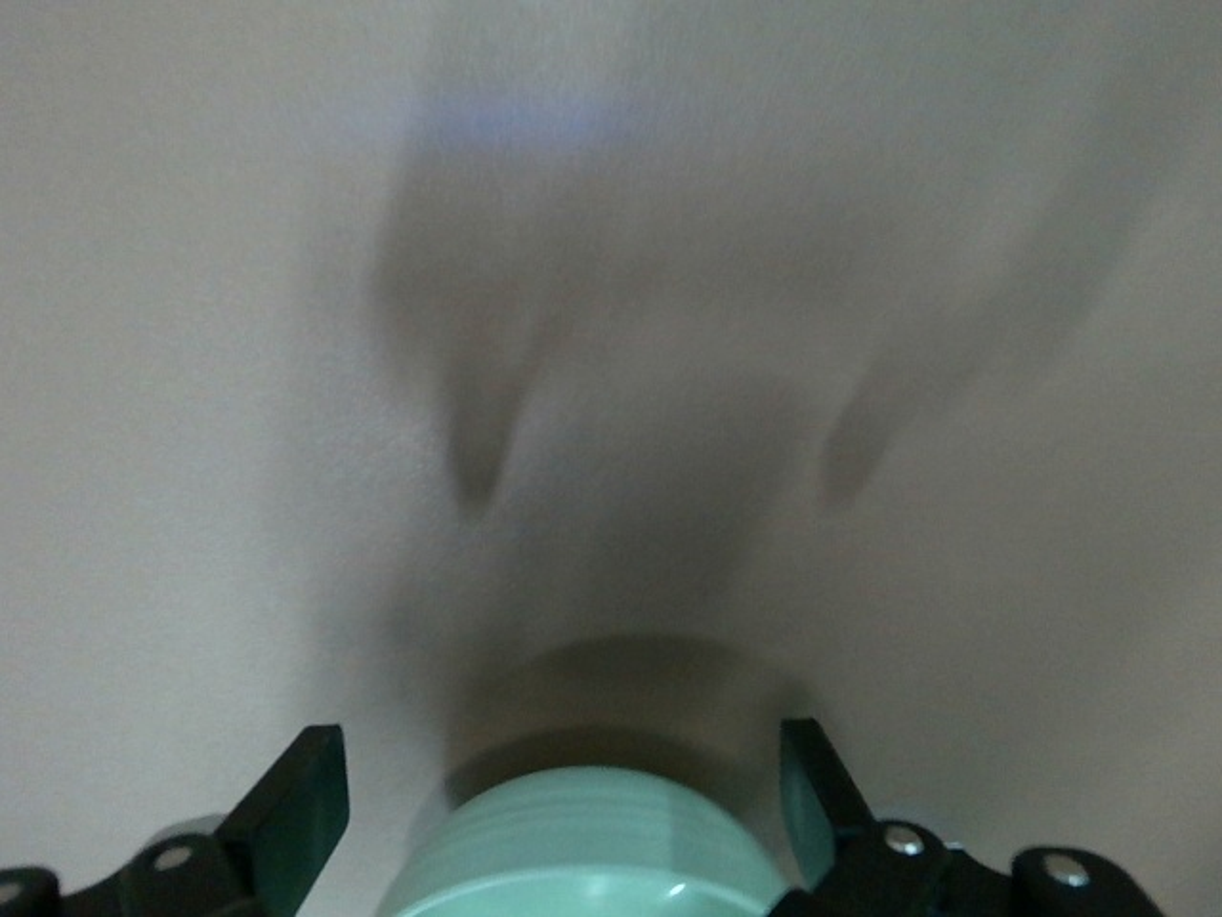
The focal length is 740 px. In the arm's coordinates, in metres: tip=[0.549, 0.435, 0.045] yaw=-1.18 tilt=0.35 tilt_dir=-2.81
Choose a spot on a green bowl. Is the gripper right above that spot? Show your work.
Green bowl: pixel (608, 841)
Spot straight below the gripper: (578, 598)
Gap right in the picture ≈ 0.008 m
Gap up in the picture ≈ -0.036 m
Picture right, in the arm's axes = (cos(yaw), sin(yaw)) = (cos(-1.18), sin(-1.18)) = (0.381, -0.925)
Picture up, in the arm's axes = (-sin(yaw), cos(yaw)) = (0.925, 0.381)
Move = gap right · picture right + gap up · picture up = 0.008 · (0.381, -0.925) + (-0.036) · (0.925, 0.381) = (-0.030, -0.021) m
Goal = tip + move = (0.549, 0.435) + (-0.030, -0.021) = (0.519, 0.414) m
Distance to move = √((-0.030)² + (-0.021)²) = 0.037 m
Lined up (within 0.02 m)? 0.037 ≥ 0.02, so no
